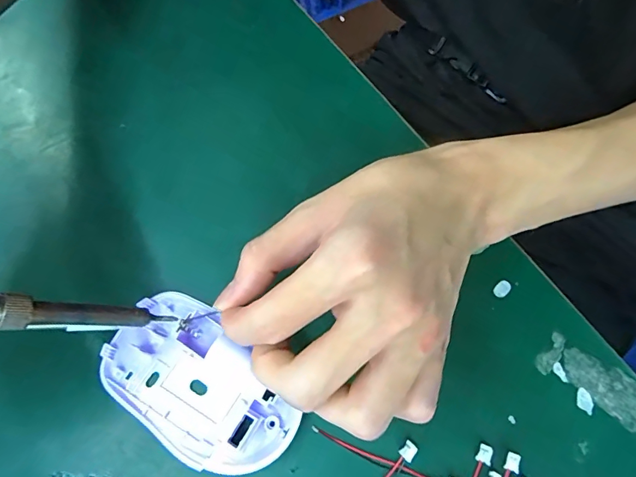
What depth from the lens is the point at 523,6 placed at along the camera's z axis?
242mm

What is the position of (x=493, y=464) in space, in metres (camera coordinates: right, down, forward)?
(0.078, 0.101, 0.182)

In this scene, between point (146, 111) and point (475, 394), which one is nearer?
point (475, 394)

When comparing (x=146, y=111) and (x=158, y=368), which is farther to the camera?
(x=146, y=111)

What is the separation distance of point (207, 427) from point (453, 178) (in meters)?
0.159

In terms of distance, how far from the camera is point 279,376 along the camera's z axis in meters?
0.158

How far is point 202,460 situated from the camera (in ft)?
0.614

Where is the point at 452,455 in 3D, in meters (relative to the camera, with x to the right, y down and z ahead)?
(0.061, 0.098, 0.186)

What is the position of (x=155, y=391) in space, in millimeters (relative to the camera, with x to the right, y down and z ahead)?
(-75, 71, 200)

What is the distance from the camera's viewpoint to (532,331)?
0.209 meters

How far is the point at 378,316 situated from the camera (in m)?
0.149

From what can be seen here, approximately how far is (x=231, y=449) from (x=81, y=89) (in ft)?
0.821

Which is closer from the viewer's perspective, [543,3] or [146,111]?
[543,3]

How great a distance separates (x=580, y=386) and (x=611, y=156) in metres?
0.114

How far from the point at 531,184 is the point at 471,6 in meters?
0.139

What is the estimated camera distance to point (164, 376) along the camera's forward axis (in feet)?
0.667

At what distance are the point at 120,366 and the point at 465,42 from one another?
0.284 meters

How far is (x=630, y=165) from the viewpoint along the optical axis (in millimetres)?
202

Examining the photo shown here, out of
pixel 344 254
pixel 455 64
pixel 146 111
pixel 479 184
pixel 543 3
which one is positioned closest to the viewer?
pixel 344 254

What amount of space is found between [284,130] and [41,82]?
0.173m

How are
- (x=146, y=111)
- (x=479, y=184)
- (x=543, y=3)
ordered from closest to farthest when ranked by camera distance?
1. (x=479, y=184)
2. (x=543, y=3)
3. (x=146, y=111)

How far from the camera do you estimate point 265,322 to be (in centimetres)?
15.7

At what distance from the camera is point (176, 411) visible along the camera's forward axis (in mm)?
197
